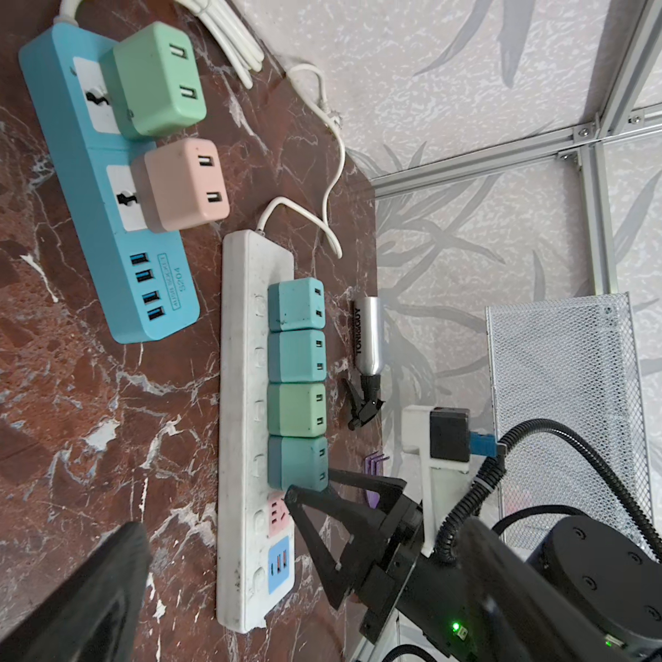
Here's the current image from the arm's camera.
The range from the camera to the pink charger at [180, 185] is 0.203 m.
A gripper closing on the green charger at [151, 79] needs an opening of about 0.052 m.
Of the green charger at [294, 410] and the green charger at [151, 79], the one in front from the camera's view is the green charger at [151, 79].
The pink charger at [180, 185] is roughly 0.052 m across.
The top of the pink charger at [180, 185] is 0.078 m above the table.
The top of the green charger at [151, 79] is 0.077 m above the table.
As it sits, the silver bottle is 0.040 m tall.
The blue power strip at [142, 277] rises 0.032 m from the table.
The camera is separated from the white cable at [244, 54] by 0.334 m.
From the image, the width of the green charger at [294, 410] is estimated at 0.050 m.
